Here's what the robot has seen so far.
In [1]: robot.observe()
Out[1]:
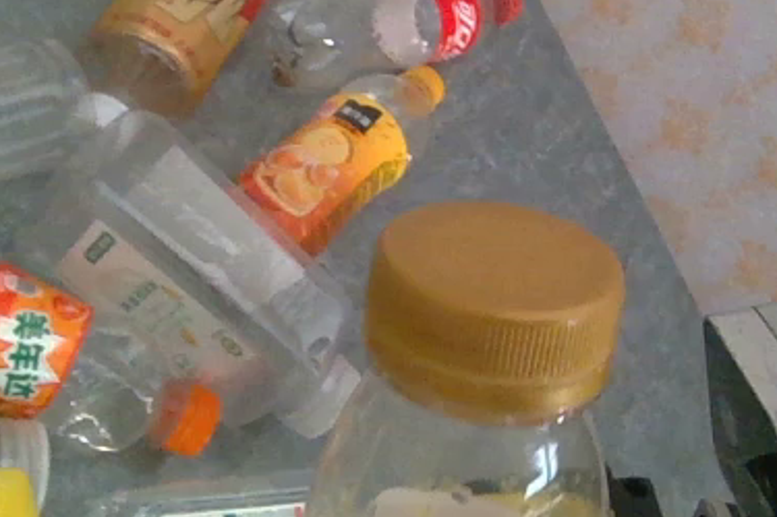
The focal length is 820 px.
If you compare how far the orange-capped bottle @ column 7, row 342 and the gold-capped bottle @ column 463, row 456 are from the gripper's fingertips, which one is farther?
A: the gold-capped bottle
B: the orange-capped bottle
B
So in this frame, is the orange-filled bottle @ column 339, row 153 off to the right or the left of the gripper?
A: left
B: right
A
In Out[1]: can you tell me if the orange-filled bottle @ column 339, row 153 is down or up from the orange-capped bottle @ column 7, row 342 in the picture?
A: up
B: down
A
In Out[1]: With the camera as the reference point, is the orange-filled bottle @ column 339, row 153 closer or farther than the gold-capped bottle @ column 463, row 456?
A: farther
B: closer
A
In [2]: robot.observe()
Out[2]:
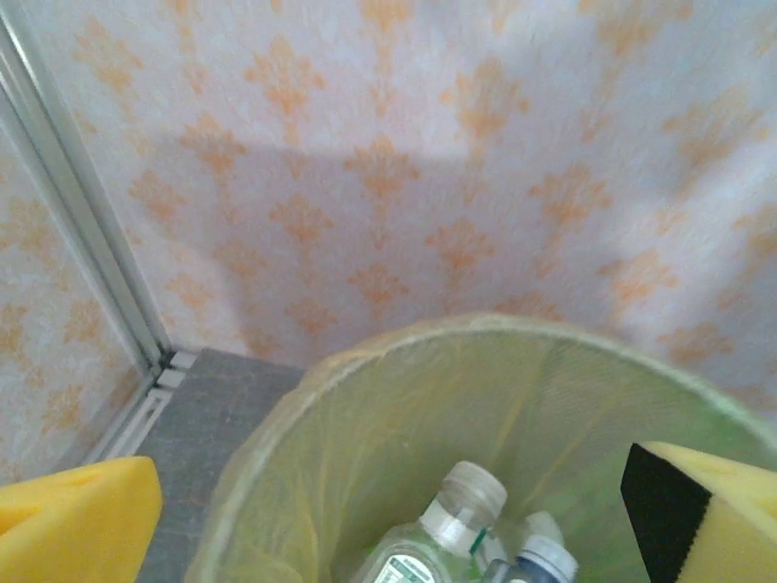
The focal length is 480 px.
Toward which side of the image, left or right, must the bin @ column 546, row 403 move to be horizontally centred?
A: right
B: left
B
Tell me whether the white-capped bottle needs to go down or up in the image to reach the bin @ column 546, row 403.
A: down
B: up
B
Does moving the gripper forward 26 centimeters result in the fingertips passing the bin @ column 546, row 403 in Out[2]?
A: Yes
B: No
A
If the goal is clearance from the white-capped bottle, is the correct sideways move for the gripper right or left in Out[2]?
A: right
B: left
B
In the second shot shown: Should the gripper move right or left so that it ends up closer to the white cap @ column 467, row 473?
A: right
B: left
A
